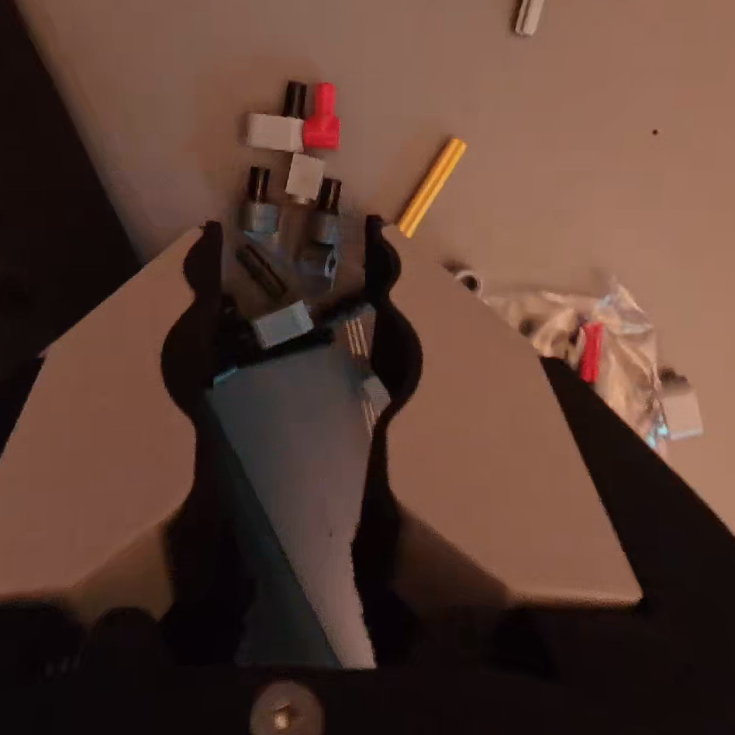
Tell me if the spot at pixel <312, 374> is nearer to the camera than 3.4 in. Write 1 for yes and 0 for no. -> 0
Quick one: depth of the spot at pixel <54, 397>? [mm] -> 82 mm
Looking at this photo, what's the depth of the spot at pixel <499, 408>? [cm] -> 8.9 cm
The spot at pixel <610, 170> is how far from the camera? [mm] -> 154 mm
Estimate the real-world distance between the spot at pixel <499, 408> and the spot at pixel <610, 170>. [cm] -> 9.4 cm
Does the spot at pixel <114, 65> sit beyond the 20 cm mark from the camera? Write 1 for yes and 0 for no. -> 0
